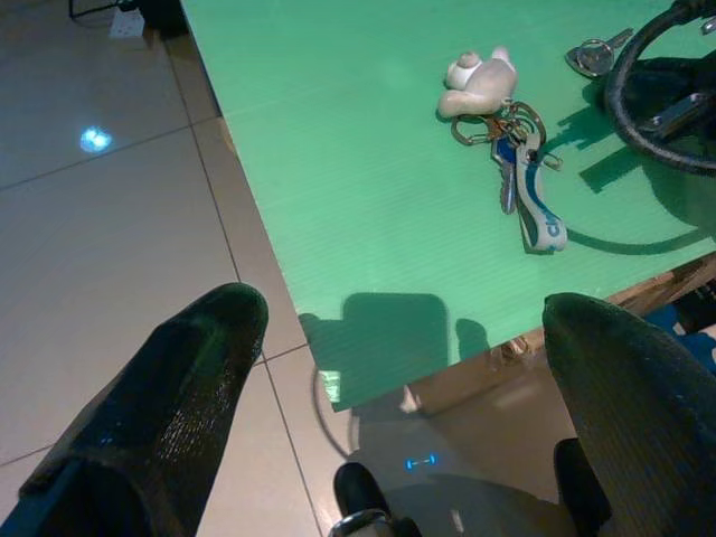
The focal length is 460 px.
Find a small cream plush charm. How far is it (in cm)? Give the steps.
Pixel: (481, 84)
Endpoints: (447, 84), (516, 78)
Apparent span = √((516 − 447)² + (84 − 78)²) = 69 px
Physical span ≈ 3.8 cm
Distance = focal length × physical span / apparent span = 460 × 3.8 / 69 = 25.3 cm
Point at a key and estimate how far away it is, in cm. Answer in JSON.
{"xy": [503, 151], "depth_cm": 24.9}
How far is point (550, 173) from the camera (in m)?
0.248
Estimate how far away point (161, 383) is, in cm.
6.6
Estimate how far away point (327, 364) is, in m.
0.208
